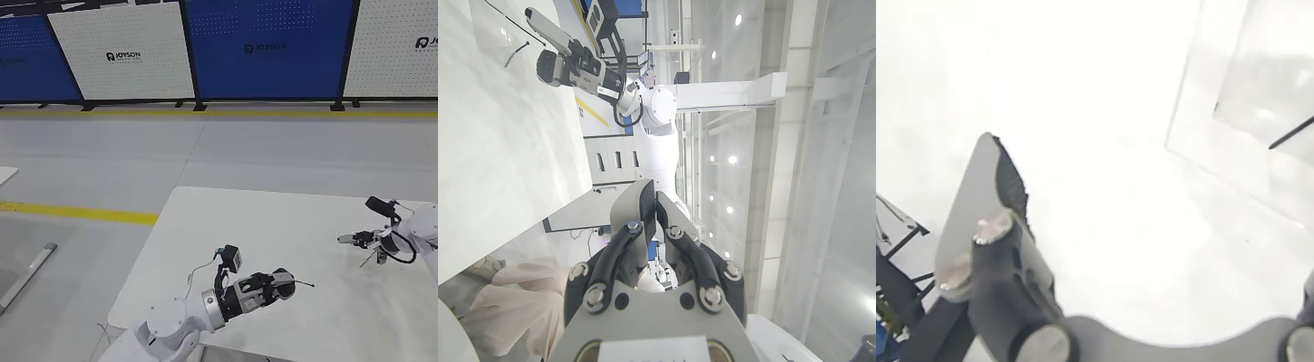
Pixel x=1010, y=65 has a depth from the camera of 277 mm.
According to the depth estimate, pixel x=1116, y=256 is 302 mm from the camera.
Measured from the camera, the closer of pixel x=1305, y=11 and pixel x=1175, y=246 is pixel x=1305, y=11.
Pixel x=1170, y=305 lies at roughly 279 mm from the camera.
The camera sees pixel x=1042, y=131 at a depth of 289 mm.
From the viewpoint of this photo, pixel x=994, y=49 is 281 mm away.
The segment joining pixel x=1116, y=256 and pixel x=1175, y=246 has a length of 69 mm.
